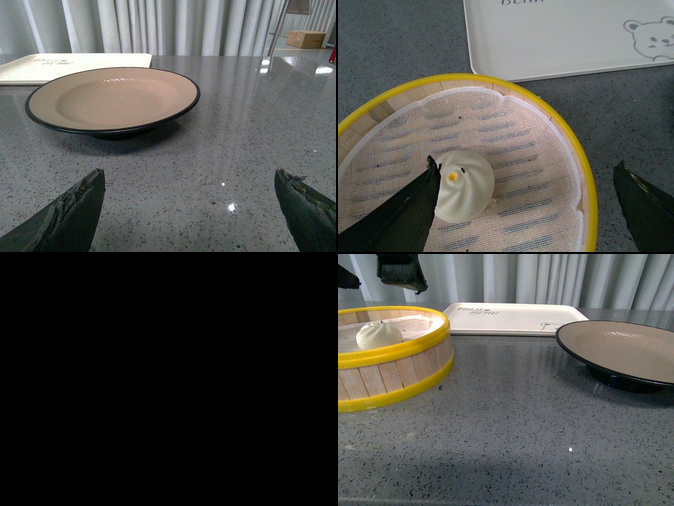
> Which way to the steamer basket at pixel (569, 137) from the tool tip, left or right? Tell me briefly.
Right, as far as I can tell.
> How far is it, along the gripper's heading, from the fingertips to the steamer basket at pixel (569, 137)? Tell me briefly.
7.0 centimeters in the pointing direction.
